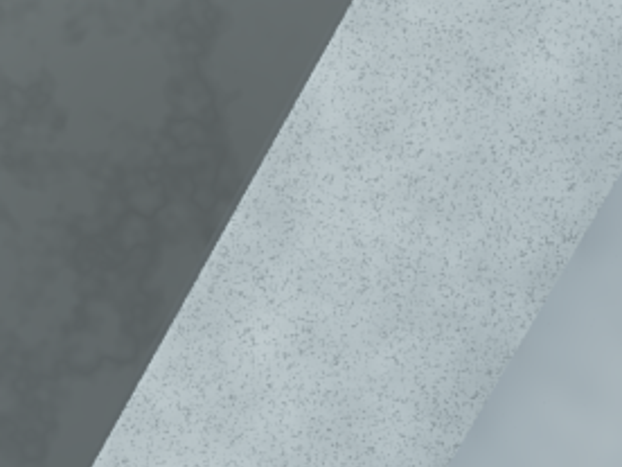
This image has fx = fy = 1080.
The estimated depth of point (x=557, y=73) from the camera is 91.2 cm.
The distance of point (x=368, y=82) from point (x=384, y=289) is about 17.3 cm.
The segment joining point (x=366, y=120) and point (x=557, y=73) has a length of 16.3 cm.
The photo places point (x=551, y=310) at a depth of 92.1 cm.
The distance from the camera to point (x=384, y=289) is 91.7 cm.
